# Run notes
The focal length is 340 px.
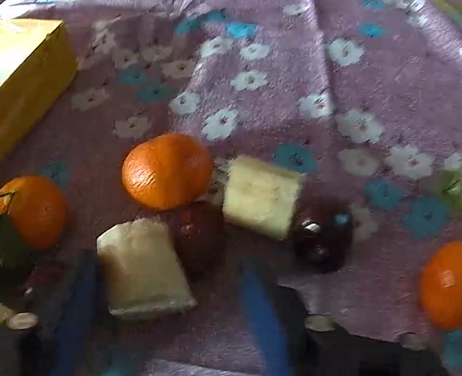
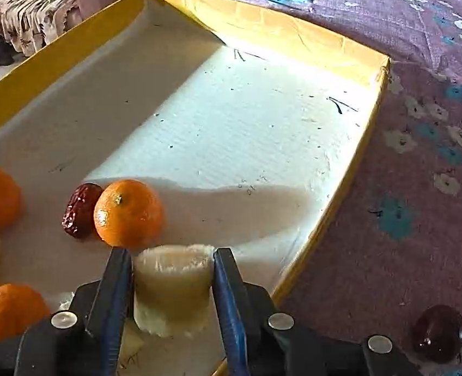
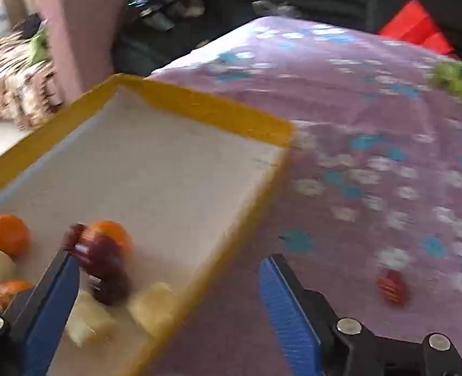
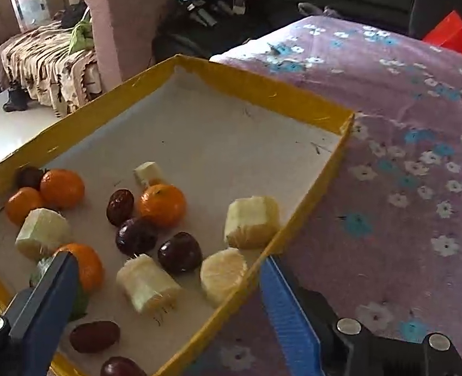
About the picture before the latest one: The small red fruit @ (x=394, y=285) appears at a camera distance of 214 mm.
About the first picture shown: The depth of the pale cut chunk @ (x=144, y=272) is 107 mm.
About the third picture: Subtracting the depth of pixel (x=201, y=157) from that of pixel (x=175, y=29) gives 915 mm.
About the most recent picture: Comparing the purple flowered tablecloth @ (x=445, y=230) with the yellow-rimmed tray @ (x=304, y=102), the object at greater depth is the yellow-rimmed tray.
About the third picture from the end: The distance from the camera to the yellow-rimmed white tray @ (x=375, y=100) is 173 mm.
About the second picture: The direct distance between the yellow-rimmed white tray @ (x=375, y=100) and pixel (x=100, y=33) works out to 221 mm.
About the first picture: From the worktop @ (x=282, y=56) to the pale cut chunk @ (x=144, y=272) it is 159 mm.
